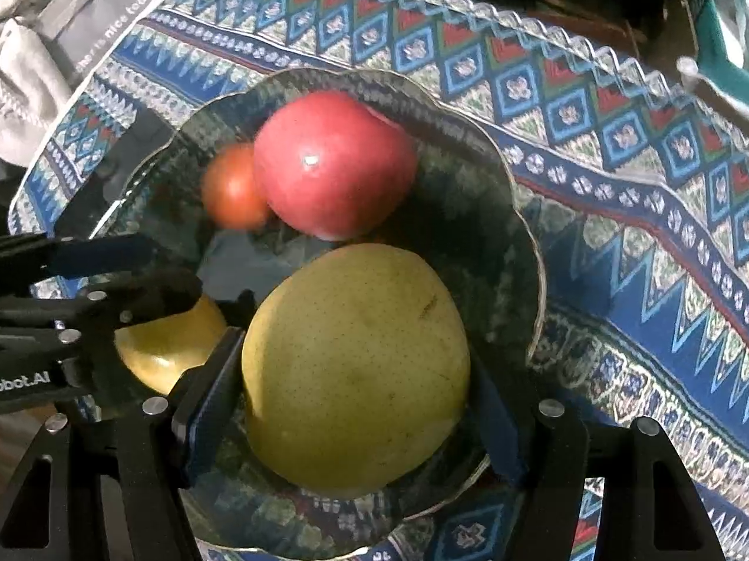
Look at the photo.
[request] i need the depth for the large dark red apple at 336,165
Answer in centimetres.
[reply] 14
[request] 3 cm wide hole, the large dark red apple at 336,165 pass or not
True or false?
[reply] False.
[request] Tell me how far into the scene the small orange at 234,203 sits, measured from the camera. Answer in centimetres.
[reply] 18
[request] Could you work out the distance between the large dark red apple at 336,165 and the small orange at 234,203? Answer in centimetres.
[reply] 7
